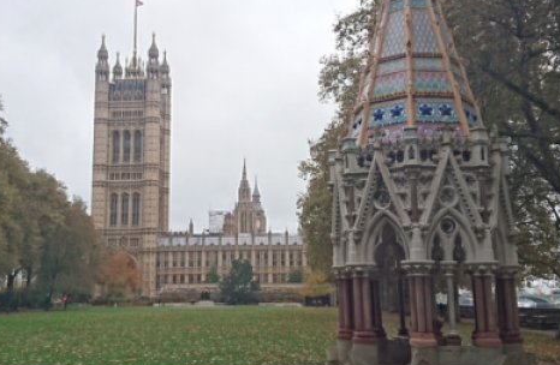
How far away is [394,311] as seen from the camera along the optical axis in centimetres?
5008

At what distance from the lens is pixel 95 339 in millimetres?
25250

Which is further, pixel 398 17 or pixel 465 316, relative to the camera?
pixel 465 316

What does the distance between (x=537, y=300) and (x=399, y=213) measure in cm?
6498

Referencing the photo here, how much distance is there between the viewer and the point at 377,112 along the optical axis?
1455 centimetres

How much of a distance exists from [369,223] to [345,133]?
17954 millimetres

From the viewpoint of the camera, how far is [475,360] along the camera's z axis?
1279 cm

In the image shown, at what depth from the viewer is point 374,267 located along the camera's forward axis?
44.8ft

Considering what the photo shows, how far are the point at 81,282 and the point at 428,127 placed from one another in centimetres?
6227

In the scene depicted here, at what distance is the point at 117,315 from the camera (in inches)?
1923

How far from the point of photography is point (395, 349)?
632 inches

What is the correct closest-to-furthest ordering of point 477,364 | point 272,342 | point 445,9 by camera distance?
point 477,364
point 445,9
point 272,342

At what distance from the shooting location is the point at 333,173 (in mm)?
14760

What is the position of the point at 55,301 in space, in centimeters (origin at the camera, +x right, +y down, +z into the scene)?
(-2433, 1297, 7424)

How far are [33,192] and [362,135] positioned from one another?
51.5 meters

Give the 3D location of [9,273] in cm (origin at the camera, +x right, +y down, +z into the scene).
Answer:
(-2480, 831, 6229)

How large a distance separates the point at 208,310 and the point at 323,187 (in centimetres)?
2230

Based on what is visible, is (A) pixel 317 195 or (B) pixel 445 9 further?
(A) pixel 317 195

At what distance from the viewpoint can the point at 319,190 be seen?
44.4 metres

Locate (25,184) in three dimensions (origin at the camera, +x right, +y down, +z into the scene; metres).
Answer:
(-22.03, 0.16, 58.91)

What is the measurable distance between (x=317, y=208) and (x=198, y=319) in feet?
32.3

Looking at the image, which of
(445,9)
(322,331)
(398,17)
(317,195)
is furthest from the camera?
(317,195)

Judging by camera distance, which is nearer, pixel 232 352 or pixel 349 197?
pixel 349 197
